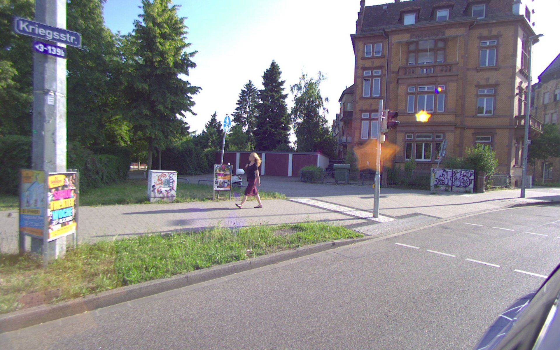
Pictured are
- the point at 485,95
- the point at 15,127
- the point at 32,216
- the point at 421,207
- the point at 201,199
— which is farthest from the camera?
the point at 485,95

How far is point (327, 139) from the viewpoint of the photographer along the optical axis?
48.8 metres

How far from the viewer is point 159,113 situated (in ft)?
57.6

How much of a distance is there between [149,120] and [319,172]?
1389cm

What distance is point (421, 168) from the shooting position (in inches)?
909

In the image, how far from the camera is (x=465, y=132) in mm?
23244

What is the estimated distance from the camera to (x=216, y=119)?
6982cm

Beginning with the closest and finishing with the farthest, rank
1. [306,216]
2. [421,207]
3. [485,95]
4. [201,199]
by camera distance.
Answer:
1. [306,216]
2. [201,199]
3. [421,207]
4. [485,95]

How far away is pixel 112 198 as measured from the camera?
8.77 meters

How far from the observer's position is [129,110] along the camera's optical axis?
1683 centimetres

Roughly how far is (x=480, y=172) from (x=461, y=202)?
655 centimetres

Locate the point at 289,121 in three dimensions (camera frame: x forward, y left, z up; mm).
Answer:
(45355, -2088, 7623)

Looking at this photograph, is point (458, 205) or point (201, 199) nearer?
point (201, 199)

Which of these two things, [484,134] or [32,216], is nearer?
[32,216]

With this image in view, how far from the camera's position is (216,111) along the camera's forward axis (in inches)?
2750

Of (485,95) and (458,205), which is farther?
(485,95)

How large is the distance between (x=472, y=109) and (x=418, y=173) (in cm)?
876

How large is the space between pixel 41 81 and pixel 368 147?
24819 mm

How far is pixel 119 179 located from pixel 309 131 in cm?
3069

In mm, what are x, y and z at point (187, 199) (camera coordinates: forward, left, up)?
(9640, 2964, -878)

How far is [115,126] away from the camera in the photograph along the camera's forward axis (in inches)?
1014

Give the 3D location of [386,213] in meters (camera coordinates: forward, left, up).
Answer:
(9.29, -3.55, -1.30)

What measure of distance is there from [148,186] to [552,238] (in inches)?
424
